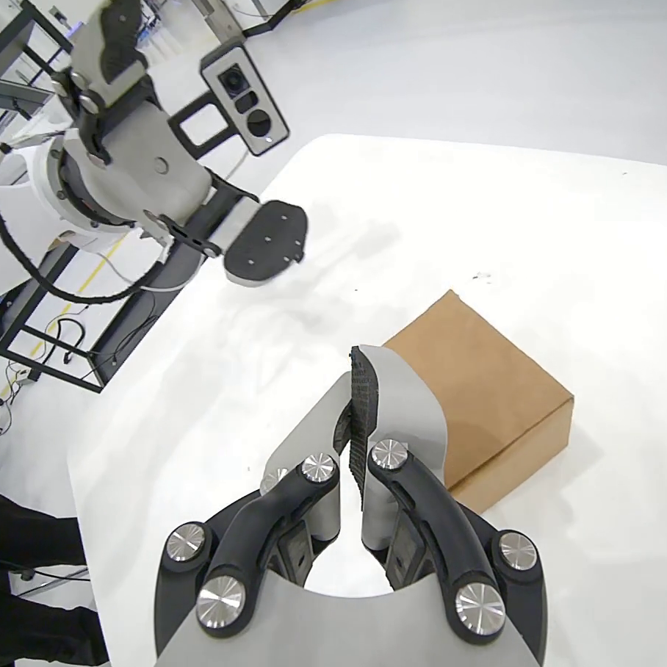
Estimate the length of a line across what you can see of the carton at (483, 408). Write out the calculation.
True size ≈ 10.9 cm
Opposite edges: (412, 321), (535, 472)
Size in pixels = sqrt((535 - 412)^2 + (472 - 321)^2) = 195 px
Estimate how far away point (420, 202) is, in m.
0.339
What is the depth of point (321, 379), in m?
0.316
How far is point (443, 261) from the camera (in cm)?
29.9
